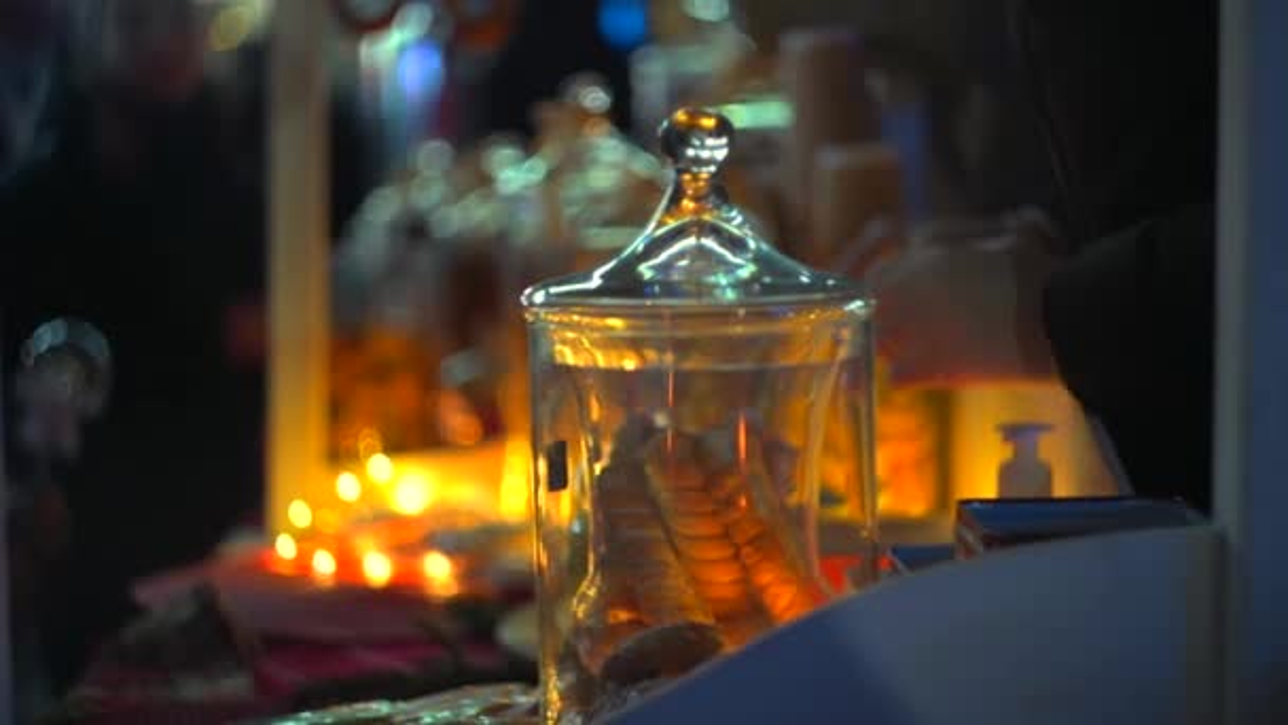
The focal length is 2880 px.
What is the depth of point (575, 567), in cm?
138.3
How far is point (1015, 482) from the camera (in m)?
1.523
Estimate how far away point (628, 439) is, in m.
1.375
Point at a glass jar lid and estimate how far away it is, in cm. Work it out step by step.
Location: (698, 244)
Edges: (524, 295), (854, 283)
Size in the image = sqrt((854 - 524)**2 + (295 - 283)**2) = 330 px
Real size ~ 16.0 cm
Distance = focal length * real size / size in the image = 2880 * 16.0 / 330 = 139.6 cm
